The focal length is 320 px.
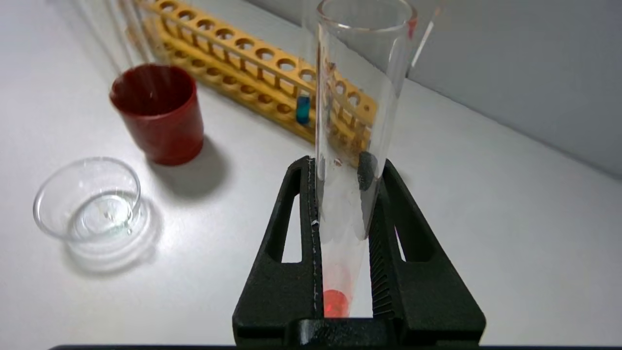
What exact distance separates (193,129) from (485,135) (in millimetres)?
416

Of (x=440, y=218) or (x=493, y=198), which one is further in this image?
(x=493, y=198)

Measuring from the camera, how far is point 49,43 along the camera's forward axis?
1.474 ft

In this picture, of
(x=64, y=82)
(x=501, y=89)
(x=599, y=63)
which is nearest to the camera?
(x=599, y=63)

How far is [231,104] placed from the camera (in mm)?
439

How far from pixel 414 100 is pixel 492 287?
0.288 m

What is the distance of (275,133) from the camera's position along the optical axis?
1.383ft

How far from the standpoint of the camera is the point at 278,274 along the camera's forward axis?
0.119m

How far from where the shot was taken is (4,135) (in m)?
0.358

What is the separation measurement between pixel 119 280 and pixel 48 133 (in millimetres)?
210

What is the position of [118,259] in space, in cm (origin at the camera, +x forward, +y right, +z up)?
(30.5, -18.9, -7.8)

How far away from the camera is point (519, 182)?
1.428 ft

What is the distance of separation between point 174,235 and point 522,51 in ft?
1.584

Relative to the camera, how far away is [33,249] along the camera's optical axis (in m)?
0.297

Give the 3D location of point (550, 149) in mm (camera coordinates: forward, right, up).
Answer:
(481, 365, 45)

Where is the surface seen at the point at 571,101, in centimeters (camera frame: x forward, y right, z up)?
(42.3, 34.8, 10.4)

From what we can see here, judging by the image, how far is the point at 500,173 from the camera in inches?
17.35

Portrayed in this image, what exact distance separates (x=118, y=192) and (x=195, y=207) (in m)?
0.084

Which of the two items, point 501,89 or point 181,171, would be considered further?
point 501,89

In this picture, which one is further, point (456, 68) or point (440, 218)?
point (456, 68)

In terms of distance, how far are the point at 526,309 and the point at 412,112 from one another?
294mm

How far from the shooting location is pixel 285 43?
1.751 ft

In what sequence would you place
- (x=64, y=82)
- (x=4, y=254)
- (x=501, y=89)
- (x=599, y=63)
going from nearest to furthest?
(x=4, y=254) → (x=599, y=63) → (x=64, y=82) → (x=501, y=89)
